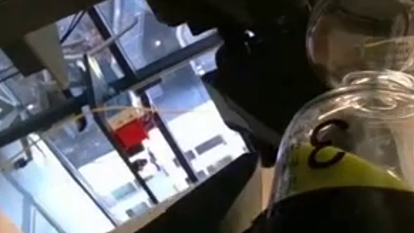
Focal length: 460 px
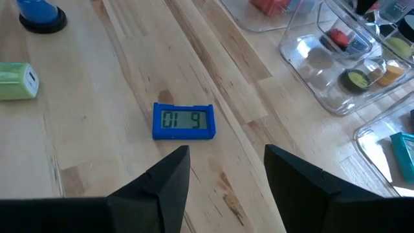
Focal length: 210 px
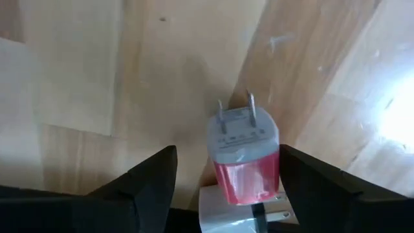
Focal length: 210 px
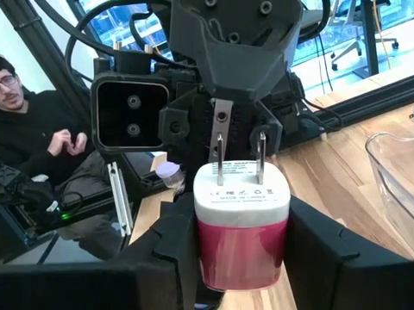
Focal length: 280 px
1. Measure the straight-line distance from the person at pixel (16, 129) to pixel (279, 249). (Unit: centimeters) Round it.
Estimated: 160cm.
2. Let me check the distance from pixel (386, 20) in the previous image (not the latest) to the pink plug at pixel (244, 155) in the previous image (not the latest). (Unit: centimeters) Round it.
I get 8cm.
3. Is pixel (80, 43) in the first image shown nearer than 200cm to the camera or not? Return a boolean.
False
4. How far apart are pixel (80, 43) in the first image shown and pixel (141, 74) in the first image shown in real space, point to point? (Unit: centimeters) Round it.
I get 43cm.
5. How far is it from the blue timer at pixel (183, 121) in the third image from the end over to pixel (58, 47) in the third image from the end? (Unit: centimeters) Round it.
About 17cm, straight-line.
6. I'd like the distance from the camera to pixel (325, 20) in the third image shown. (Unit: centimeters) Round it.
The depth is 9cm.
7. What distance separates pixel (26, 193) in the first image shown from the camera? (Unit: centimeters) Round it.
About 311cm from the camera.
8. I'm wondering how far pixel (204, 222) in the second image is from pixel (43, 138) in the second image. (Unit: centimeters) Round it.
Around 16cm.
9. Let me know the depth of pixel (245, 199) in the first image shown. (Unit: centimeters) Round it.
The camera is 8cm from pixel (245, 199) in the first image shown.
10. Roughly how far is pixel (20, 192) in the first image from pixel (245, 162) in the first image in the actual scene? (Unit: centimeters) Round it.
~319cm
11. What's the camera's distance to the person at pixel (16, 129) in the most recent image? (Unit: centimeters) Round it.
137cm, roughly.
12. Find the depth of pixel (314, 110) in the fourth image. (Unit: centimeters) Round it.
About 66cm.
